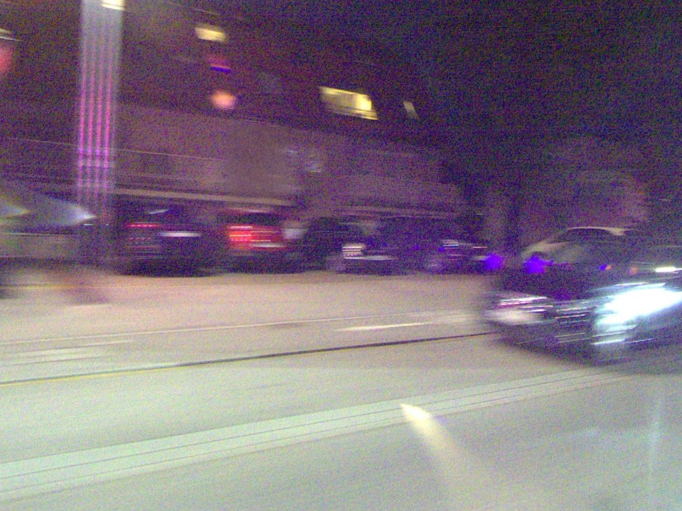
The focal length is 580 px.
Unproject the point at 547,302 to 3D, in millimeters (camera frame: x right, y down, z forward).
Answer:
(2385, 523, 6828)

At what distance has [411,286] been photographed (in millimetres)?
12222

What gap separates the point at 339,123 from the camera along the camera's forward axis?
23.9 metres

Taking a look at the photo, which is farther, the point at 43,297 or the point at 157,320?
the point at 43,297

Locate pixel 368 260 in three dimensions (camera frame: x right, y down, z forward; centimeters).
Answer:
(67, 13, 1479)

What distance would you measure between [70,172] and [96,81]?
11.6m

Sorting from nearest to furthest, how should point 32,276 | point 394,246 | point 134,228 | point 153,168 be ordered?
point 32,276 < point 134,228 < point 394,246 < point 153,168

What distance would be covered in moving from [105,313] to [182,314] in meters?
1.03

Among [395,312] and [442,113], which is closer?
[395,312]

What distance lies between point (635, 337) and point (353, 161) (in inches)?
736

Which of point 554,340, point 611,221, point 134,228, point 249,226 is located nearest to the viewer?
point 554,340

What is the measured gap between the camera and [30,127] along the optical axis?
72.1 feet

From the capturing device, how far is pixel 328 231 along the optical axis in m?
15.2

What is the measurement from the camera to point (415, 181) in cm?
2492

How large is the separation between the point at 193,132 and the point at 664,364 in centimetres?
1768

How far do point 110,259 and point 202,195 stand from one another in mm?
7760

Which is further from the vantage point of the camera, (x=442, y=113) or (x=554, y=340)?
(x=442, y=113)

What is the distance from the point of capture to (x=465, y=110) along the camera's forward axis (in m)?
21.5

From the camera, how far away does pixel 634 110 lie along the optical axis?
68.2 ft

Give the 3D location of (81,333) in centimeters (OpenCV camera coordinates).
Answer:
(-309, 89, 684)

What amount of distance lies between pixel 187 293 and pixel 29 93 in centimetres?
1397

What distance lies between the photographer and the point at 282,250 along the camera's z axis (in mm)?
14057

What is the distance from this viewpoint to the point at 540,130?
19.1 m
